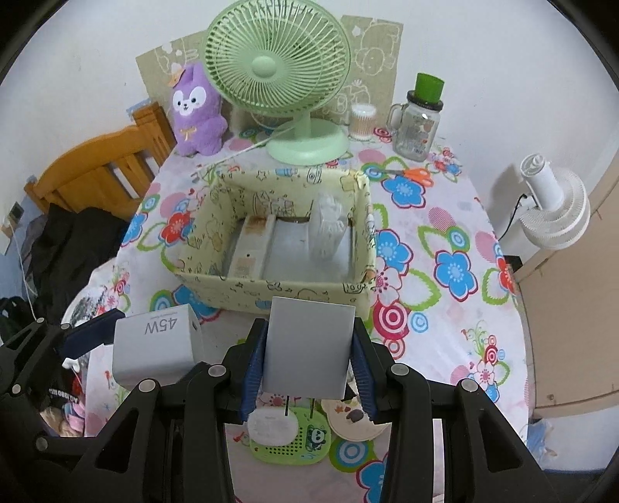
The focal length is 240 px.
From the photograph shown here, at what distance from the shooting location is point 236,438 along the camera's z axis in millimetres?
217

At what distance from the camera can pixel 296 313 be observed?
0.105m

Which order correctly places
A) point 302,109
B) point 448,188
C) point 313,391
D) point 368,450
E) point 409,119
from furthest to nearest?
point 448,188
point 409,119
point 302,109
point 368,450
point 313,391

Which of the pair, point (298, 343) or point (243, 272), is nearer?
point (298, 343)

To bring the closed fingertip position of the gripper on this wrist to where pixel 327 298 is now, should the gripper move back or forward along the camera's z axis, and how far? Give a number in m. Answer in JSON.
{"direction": "forward", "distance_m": 0.079}

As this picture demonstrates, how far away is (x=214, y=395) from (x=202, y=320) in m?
0.250

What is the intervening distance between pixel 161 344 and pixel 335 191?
0.837 feet

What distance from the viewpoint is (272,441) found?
7.70 inches

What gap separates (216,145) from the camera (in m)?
0.458

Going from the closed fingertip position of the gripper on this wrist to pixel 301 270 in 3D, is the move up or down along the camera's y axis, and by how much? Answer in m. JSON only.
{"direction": "up", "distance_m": 0.029}

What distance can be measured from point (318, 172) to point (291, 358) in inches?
9.11

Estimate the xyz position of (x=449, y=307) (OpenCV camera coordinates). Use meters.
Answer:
(0.195, 0.058, 0.283)

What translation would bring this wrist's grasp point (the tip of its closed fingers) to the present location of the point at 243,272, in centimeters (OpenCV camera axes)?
(-8.0, -2.7, 16.0)

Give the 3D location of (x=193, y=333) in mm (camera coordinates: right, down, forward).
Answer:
(-65, 39, 121)

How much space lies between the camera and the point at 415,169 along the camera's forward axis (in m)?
0.421

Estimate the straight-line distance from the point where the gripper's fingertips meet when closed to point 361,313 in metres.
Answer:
0.124

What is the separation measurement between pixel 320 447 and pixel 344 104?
2.084 feet

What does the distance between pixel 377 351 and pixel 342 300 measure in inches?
4.79

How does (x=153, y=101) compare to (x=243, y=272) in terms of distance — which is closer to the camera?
(x=243, y=272)

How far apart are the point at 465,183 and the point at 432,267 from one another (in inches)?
9.85

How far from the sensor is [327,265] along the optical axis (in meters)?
0.314

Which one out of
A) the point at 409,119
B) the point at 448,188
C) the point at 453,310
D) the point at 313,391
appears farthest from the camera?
the point at 448,188

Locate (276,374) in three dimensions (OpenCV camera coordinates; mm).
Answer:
(-14, 49, 98)

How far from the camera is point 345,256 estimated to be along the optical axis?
0.318 meters

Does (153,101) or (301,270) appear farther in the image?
(153,101)

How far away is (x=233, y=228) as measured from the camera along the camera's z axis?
33.3 centimetres

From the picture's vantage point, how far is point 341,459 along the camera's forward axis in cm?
20.2
